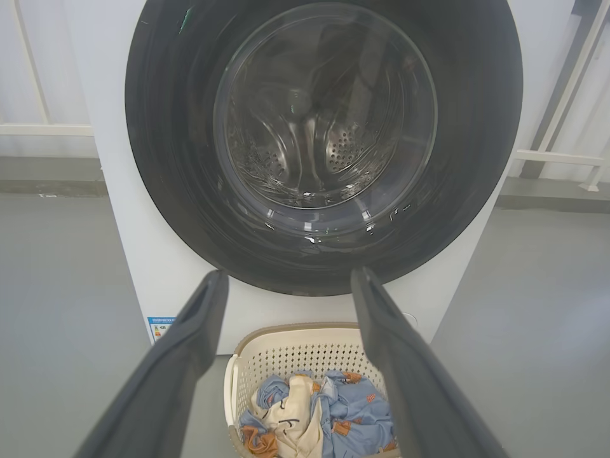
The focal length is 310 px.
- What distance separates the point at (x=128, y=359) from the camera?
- Depth: 24.2 in.
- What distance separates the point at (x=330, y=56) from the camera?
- Depth: 15.4 in.
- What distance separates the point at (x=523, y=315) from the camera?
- Depth: 32.0 in.
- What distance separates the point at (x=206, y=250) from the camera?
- Depth: 17.7 in.
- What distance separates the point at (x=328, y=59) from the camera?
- Depth: 15.5 in.
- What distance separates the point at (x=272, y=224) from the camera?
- Depth: 18.7 in.
